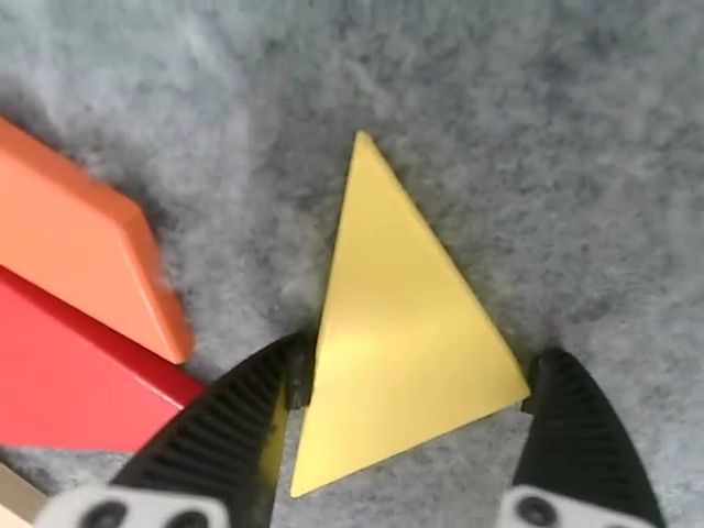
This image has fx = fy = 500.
In this picture, how far from the camera is the yellow triangle at (396, 331)? Use mm. No need to be exact. Number only. -> 105
Please tell me the depth of the red triangle at (76, 373) as seen from the camera. Use mm. No need to be exact. Number only. -> 114
In three-dimensional space, how far apart are point (360, 188) and the red triangle at (76, 373)? Use mm. No need to be exact. Number only. -> 78
point (84, 494) further than 200 millimetres from cam -> no
Say the depth of point (546, 72). Use mm. No need to be exact. Number only. -> 80
Estimate how far from the lens point (514, 24) is. Use mm. No need to be exact. Number only. -> 77
